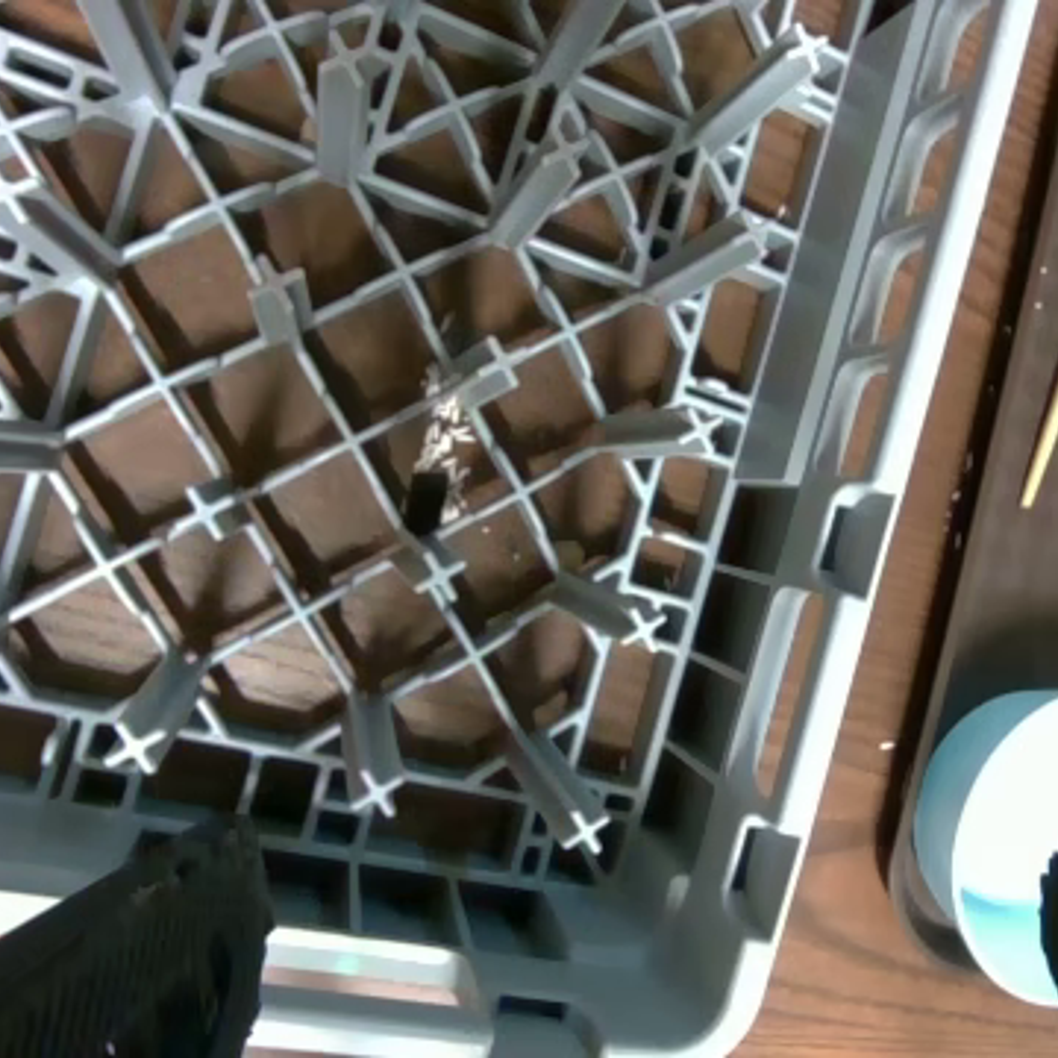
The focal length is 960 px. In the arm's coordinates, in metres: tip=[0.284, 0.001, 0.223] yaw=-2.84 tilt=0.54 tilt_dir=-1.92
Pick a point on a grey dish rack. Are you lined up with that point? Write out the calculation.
Grey dish rack: at (571, 938)
Spot straight below the gripper: (413, 611)
Error right in the picture ~ 0.042 m
Error up in the picture ~ -0.096 m
Picture right, in the arm's axes = (cos(yaw), sin(yaw)) = (cos(-2.84), sin(-2.84)) = (-0.955, -0.297)
Picture up, in the arm's axes = (-sin(yaw), cos(yaw)) = (0.297, -0.955)
Move = error right * picture right + error up * picture up = 0.042 * (-0.955, -0.297) + (-0.096) * (0.297, -0.955) = (-0.069, 0.079) m
Goal = tip + move = (0.284, 0.001) + (-0.069, 0.079) = (0.215, 0.080) m
Length of the move = sqrt((-0.069)**2 + 0.079**2) = 0.105 m
Lined up (within 0.02 m)? 0.105 >= 0.02, so no
